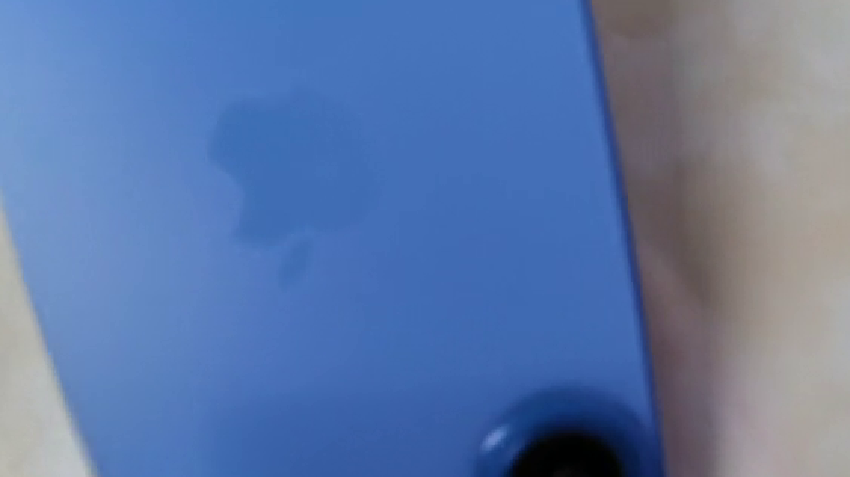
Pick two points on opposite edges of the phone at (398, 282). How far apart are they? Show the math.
Physical size ≈ 7.2 cm
Opposite edges: (26, 282), (634, 282)
Apparent size = 634 - 26 = 608 px
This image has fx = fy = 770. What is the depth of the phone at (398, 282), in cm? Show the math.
Distance from the camera = focal length * physical size / apparent size = 770 * 7.2 / 608 = 9.1 cm
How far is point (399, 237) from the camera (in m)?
0.087
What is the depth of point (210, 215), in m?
0.084
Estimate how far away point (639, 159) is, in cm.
12.1
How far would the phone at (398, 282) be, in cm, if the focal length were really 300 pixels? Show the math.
Distance from the camera = focal length * physical size / apparent size = 300 * 7.2 / 608 = 3.6 cm
